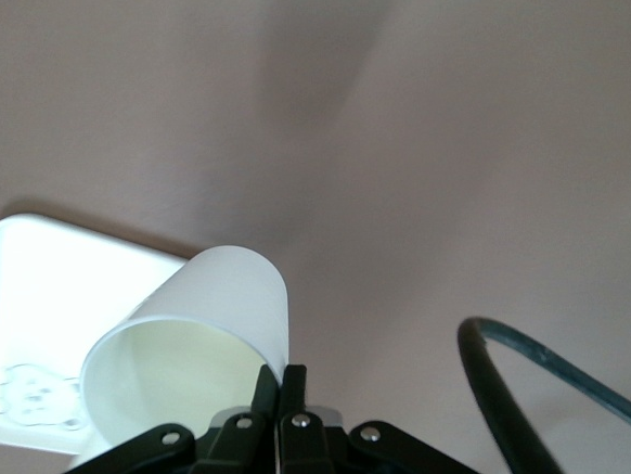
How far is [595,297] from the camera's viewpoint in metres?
0.420

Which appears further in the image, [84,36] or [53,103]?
[53,103]

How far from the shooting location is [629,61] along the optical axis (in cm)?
29.6

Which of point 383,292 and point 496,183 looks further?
point 383,292

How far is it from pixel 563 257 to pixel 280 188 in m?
0.270

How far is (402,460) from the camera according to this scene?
98mm

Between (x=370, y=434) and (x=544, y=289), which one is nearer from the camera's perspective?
(x=370, y=434)

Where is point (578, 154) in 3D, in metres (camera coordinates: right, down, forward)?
(0.209, -0.066, 0.333)

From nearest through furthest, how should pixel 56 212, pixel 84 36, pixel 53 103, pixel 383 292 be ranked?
1. pixel 84 36
2. pixel 53 103
3. pixel 56 212
4. pixel 383 292

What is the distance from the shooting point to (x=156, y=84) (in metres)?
0.283

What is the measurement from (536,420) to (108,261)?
0.516 metres

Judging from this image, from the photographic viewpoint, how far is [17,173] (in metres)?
0.309

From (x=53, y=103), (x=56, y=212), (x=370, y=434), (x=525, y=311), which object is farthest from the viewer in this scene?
(x=525, y=311)

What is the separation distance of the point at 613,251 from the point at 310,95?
0.315 m

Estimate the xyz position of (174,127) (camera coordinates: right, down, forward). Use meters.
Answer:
(-0.102, -0.079, 0.300)

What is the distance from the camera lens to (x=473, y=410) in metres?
0.504

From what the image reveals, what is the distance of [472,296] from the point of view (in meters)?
0.408

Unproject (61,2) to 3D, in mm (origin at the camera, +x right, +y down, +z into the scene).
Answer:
(-156, -144, 253)

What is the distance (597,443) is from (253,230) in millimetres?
543

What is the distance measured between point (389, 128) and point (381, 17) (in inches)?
2.96

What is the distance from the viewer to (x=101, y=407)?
0.482 feet

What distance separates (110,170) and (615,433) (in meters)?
0.659

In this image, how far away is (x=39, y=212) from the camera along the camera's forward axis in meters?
0.327
